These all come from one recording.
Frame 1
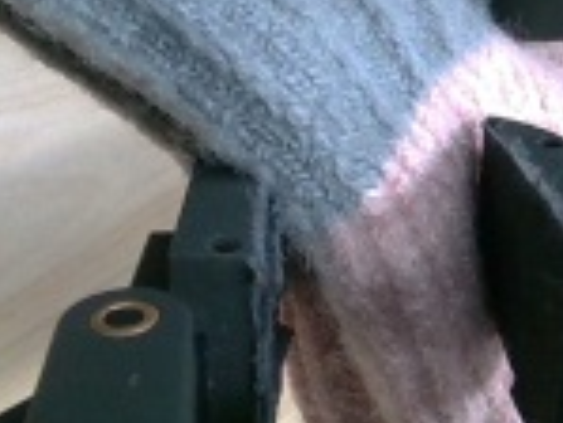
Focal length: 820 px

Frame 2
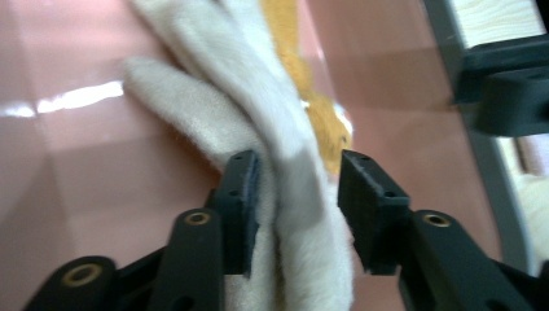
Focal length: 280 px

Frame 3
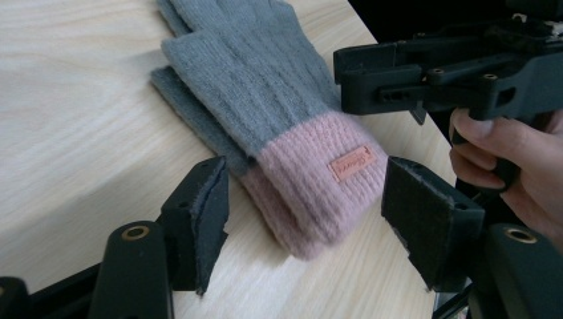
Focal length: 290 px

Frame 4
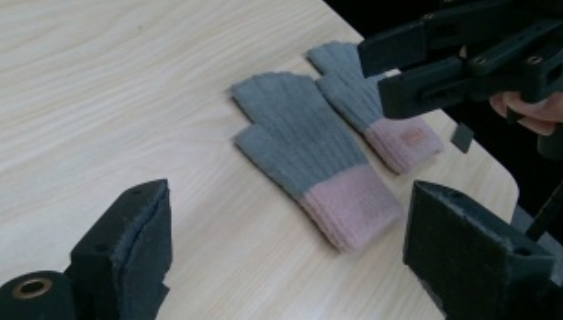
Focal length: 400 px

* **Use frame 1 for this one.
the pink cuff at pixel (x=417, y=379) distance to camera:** 9.5 cm
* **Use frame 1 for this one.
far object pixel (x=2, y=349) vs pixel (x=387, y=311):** pixel (x=2, y=349)
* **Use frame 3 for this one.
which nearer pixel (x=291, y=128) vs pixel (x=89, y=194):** pixel (x=89, y=194)
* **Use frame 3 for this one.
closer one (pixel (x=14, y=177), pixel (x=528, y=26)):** pixel (x=14, y=177)
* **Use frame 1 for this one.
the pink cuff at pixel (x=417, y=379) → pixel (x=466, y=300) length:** 1.1 cm
